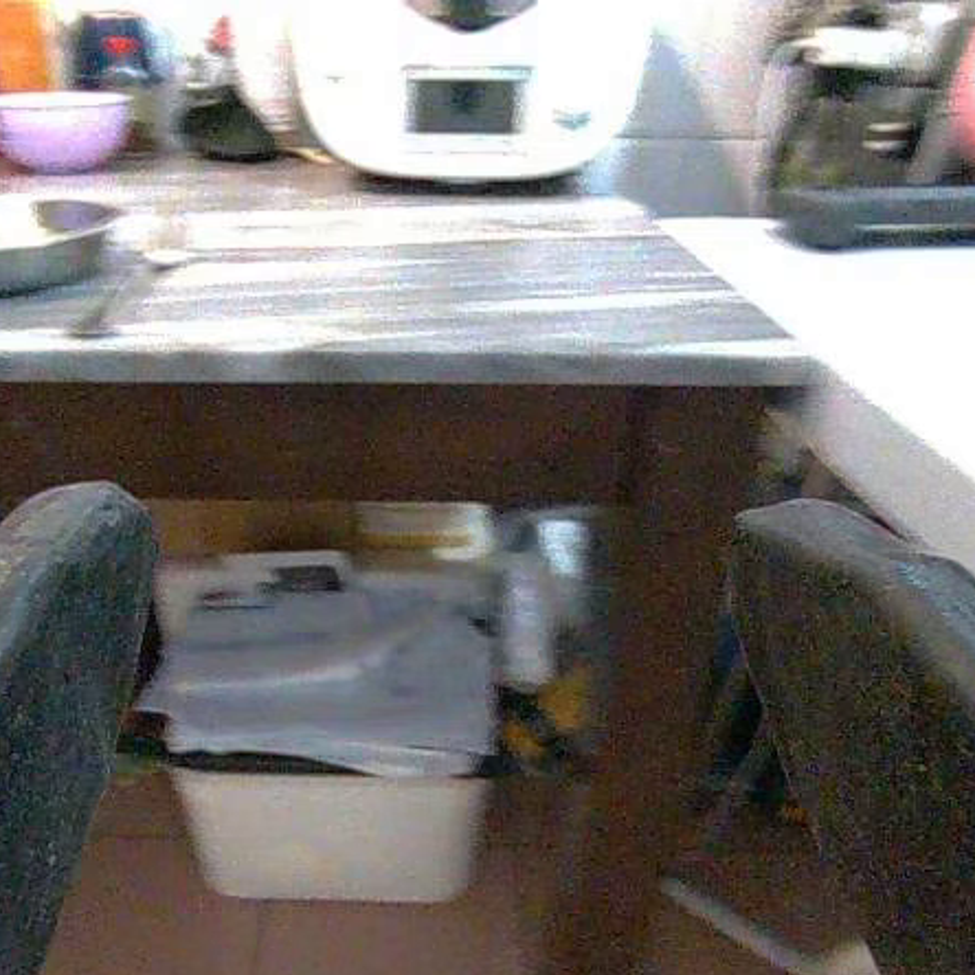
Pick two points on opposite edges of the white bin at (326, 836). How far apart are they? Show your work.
Actual span ~ 29.6 cm
Opposite edges: (189, 832), (477, 842)
Span in the image = sqrt((477 - 189)**2 + (842 - 832)**2) = 288 px
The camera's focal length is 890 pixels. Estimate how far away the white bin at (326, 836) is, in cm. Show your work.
Depth = focal length * actual span / span in the image = 890 * 29.6 / 288 = 91.5 cm
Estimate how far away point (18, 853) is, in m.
0.068
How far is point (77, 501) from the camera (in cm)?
9.0
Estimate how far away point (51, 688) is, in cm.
7.2
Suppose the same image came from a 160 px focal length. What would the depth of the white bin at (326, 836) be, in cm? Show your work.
Depth = focal length * actual span / span in the image = 160 * 29.6 / 288 = 16.4 cm
